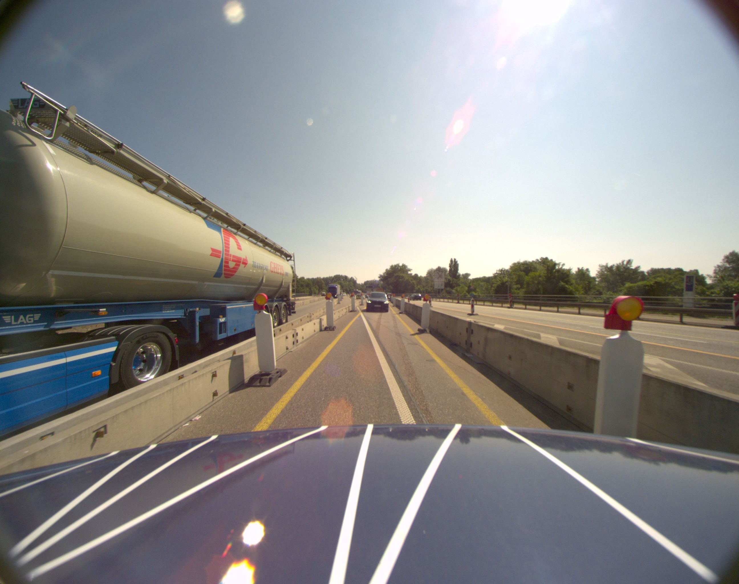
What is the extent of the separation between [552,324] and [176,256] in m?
16.3

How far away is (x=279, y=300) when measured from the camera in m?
14.1

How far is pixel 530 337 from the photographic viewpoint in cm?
1048

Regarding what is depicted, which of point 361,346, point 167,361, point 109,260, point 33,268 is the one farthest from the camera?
point 361,346

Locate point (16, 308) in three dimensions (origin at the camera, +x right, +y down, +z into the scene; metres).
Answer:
(-4.00, 0.16, 2.93)

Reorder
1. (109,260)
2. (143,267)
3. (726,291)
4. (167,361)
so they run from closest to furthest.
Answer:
(109,260)
(143,267)
(167,361)
(726,291)

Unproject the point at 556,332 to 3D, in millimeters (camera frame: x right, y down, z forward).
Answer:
(8354, 1664, 11673)

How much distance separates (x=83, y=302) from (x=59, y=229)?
3.72ft

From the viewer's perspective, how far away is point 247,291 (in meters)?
8.54

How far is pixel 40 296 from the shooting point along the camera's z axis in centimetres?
302

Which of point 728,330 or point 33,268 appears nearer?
point 33,268

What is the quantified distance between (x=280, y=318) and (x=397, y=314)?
10.3m

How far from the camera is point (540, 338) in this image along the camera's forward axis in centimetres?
1027

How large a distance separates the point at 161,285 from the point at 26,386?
2.37 metres

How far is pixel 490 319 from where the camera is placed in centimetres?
1690

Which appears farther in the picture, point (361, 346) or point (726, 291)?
point (726, 291)

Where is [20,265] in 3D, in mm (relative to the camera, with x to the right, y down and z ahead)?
(-3768, -320, 2794)

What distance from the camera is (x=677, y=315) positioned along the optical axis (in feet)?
53.6

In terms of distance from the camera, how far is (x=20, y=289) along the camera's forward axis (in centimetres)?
285

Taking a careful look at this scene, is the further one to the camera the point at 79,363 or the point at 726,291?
the point at 726,291

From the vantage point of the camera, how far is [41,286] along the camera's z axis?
297cm

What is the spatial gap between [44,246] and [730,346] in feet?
53.4

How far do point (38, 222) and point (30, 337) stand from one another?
141 cm
